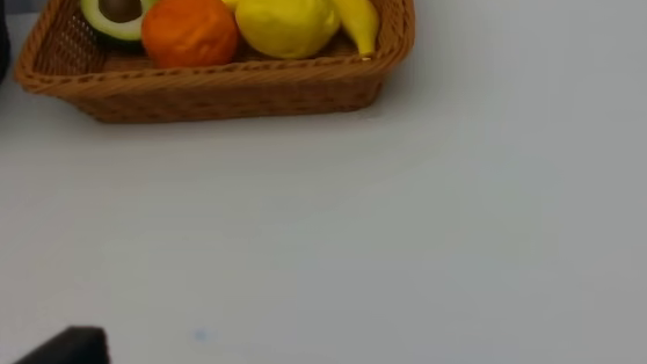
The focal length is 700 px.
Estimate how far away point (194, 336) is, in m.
0.430
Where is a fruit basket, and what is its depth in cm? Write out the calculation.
Location: (65, 64)
Endpoints: (27, 42), (413, 14)
Apparent size = sqrt((413 - 27)**2 + (42 - 14)**2) = 387 px
Real size ~ 29.5 cm
Distance from the camera = focal length * real size / apparent size = 700 * 29.5 / 387 = 53.4 cm
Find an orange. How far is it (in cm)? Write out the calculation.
Location: (189, 29)
Endpoints: (141, 31), (236, 27)
Apparent size = sqrt((236 - 141)**2 + (31 - 27)**2) = 95 px
Real size ~ 7.3 cm
Distance from the camera = focal length * real size / apparent size = 700 * 7.3 / 95 = 53.8 cm
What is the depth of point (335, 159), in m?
0.523
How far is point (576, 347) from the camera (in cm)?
40.3
